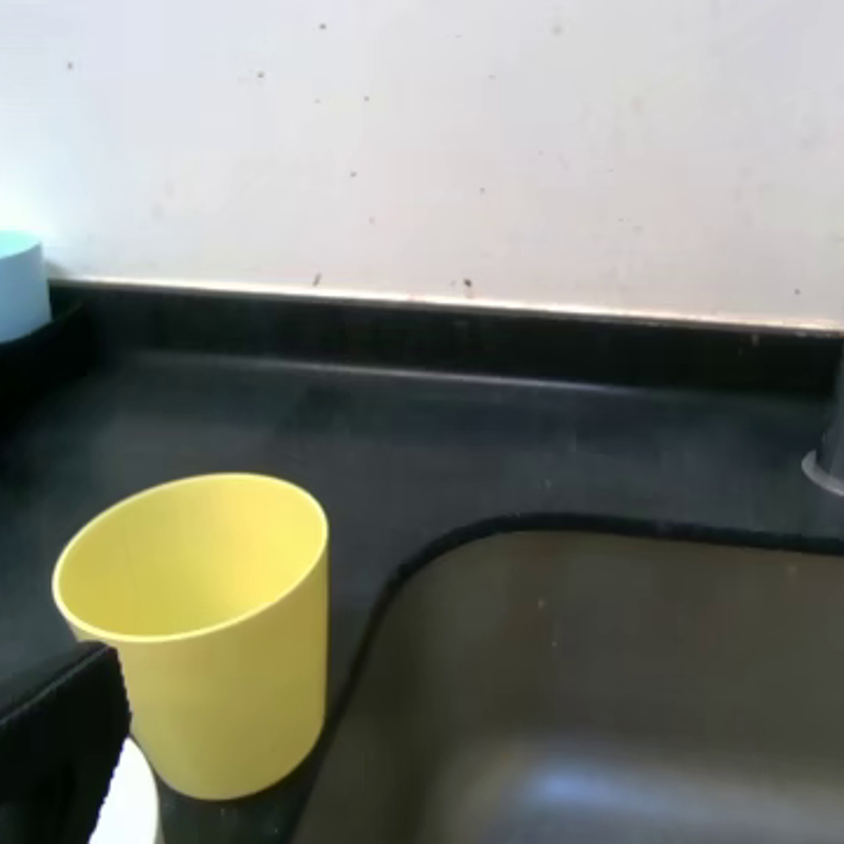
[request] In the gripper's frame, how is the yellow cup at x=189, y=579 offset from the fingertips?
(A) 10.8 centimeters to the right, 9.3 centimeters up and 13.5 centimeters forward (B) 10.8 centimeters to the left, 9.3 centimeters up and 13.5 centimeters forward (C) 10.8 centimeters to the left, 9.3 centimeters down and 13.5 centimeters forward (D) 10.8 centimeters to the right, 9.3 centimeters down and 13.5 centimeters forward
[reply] C
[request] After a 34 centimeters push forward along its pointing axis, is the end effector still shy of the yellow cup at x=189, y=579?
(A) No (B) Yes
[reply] A
